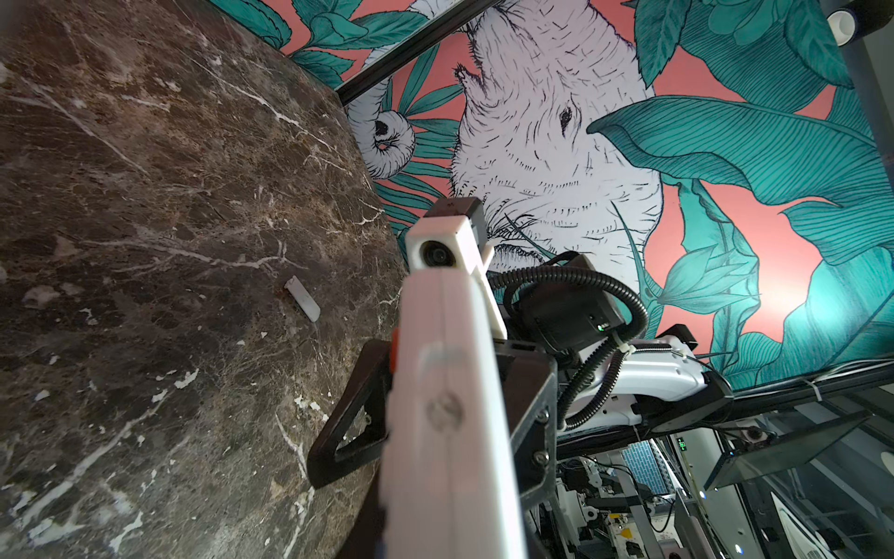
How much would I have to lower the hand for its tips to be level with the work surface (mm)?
244 mm

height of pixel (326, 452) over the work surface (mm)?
178 mm

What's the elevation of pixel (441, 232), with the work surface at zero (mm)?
254 mm

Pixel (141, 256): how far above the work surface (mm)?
0 mm

